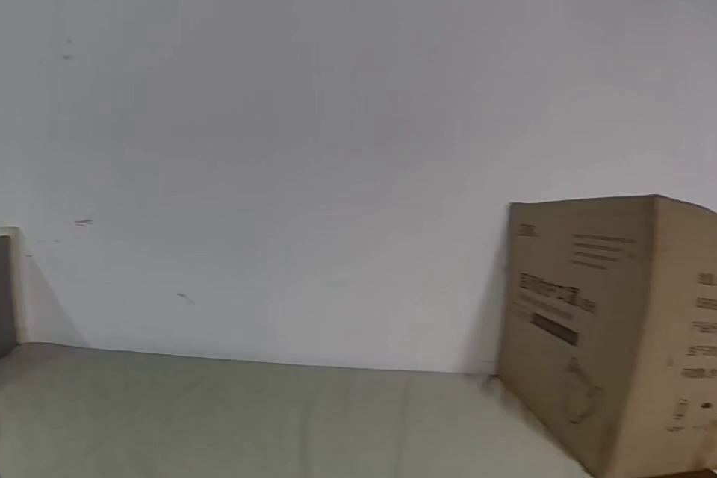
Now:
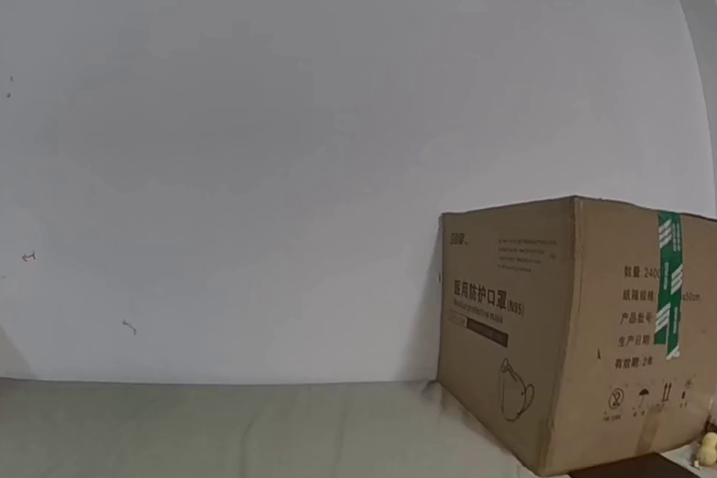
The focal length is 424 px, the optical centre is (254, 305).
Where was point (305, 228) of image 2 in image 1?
[373, 208]
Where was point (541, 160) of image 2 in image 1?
[611, 156]
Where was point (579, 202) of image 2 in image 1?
[661, 201]
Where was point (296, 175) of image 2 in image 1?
[367, 154]
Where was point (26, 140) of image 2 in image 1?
[87, 104]
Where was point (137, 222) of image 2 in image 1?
[200, 192]
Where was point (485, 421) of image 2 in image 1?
[545, 421]
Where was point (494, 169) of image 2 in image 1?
[565, 162]
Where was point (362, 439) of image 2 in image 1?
[423, 430]
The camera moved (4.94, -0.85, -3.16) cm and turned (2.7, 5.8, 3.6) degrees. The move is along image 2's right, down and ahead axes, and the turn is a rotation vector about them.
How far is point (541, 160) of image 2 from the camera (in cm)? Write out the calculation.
Same point in image 1: (611, 156)
Lens distortion: too large to triangulate
Depth: about 109.5 cm
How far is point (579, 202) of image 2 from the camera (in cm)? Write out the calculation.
Same point in image 1: (661, 201)
Lens distortion: too large to triangulate
Depth: about 54.2 cm
